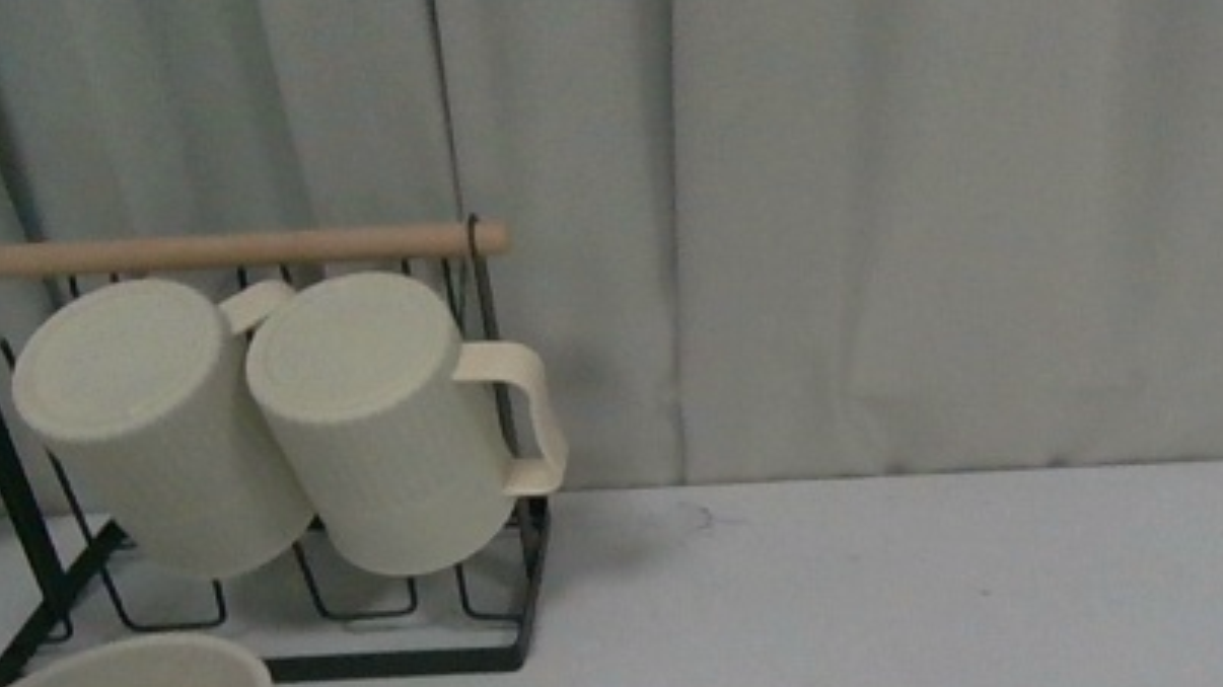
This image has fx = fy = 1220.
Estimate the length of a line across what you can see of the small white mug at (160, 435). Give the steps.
True span: about 11.0 cm
Endpoints: (143, 282), (176, 569)
Span in the image = sqrt((176 - 143)^2 + (569 - 282)^2) = 289 px
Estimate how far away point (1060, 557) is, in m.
0.58
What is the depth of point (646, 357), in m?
0.58
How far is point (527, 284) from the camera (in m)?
0.56
